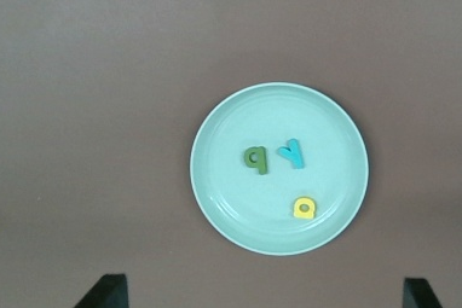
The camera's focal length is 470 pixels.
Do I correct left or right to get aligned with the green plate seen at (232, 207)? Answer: left
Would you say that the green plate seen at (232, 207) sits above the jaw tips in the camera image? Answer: yes
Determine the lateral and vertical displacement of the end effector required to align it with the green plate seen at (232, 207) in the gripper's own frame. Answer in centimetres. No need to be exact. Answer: left: 7 cm, down: 9 cm
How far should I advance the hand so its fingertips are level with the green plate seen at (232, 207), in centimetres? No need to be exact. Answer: 38 cm
